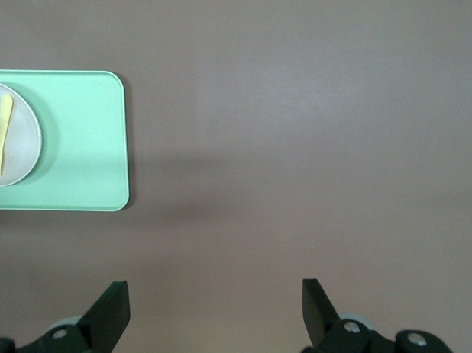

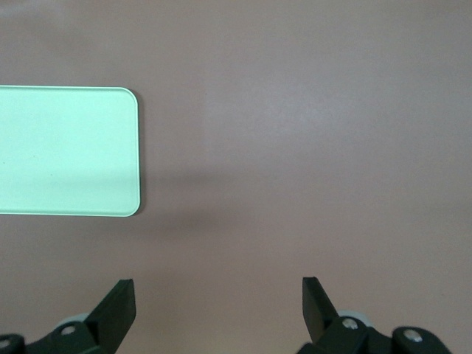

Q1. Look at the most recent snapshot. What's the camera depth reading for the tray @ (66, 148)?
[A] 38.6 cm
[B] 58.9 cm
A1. B

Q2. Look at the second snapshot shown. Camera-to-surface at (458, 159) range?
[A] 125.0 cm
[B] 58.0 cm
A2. B

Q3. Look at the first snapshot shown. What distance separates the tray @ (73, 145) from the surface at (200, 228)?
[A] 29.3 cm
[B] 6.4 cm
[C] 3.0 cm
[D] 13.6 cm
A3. A

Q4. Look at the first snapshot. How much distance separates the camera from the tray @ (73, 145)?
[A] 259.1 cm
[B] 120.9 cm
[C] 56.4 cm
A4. C

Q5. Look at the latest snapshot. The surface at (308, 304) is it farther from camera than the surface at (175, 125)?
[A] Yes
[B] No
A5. B

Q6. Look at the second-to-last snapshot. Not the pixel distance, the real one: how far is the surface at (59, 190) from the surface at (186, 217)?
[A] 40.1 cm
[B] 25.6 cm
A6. B

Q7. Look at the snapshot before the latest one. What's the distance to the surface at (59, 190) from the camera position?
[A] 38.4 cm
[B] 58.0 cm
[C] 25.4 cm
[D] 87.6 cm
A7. B

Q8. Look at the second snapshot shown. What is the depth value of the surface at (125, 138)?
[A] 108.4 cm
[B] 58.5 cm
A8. B

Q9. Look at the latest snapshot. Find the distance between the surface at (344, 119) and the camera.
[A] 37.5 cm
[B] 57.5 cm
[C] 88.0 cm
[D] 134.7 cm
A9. B

